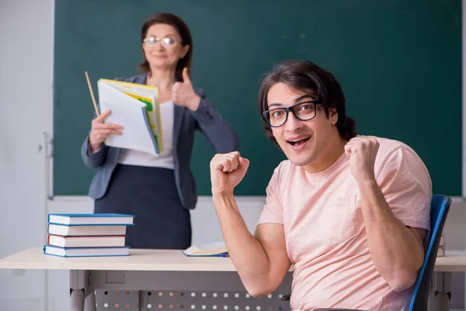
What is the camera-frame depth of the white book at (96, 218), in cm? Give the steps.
Edges: (48, 219), (133, 219)
Real span across the line of sight ≈ 31.2 cm
Span in pixels = 133 - 48 = 85 px
Focal length ≈ 600 px
Depth = focal length × real span / span in pixels = 600 × 31.2 / 85 = 220.2 cm
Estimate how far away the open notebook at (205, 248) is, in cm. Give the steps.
Edges: (182, 250), (227, 250)
Real span across the line of sight ≈ 16.8 cm
Span in pixels = 227 - 182 = 45 px
Depth = focal length × real span / span in pixels = 600 × 16.8 / 45 = 224.0 cm
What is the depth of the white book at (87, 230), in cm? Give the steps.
Edges: (47, 229), (125, 231)
Real span across the line of sight ≈ 28.6 cm
Span in pixels = √((125 - 47)² + (231 - 229)²) = 78 px
Depth = focal length × real span / span in pixels = 600 × 28.6 / 78 = 220.0 cm
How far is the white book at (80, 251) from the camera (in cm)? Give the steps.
Edges: (43, 250), (129, 252)
Real span across the line of sight ≈ 31.6 cm
Span in pixels = √((129 - 43)² + (252 - 250)²) = 86 px
Depth = focal length × real span / span in pixels = 600 × 31.6 / 86 = 220.5 cm
